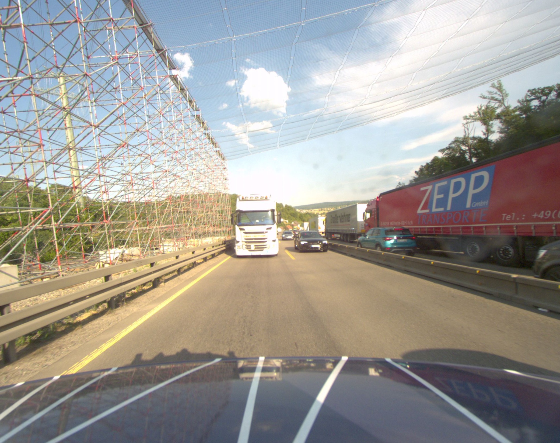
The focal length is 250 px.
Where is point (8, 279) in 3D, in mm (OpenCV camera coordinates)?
(-8005, 1711, 6530)

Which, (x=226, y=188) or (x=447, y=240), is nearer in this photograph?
(x=447, y=240)

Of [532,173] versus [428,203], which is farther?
[428,203]

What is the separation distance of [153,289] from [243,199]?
7810 millimetres

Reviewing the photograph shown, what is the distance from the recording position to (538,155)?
826cm

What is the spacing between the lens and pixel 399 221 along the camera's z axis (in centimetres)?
1597

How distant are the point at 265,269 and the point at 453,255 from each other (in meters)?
10.4

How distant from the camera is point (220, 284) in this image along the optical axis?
7.59m

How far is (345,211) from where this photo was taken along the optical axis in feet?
92.3

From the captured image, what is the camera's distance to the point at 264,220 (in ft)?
54.1

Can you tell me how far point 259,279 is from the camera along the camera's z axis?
8307mm

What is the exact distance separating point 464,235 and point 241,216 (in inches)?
440

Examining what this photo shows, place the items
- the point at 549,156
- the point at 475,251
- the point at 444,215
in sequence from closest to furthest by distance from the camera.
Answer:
the point at 549,156
the point at 475,251
the point at 444,215

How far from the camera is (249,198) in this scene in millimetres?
13851

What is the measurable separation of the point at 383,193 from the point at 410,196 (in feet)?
10.6

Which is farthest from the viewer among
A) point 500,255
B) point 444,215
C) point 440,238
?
point 440,238

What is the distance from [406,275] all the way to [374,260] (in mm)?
2603

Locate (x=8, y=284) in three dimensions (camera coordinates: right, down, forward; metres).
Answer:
(-7.99, 1.84, 6.51)

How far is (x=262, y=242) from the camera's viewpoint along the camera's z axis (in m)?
13.4

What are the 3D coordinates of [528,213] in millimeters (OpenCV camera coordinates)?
(7848, -227, 8454)

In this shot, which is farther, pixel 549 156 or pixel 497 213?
pixel 497 213

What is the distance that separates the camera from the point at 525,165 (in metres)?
8.63

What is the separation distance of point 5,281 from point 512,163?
54.0ft
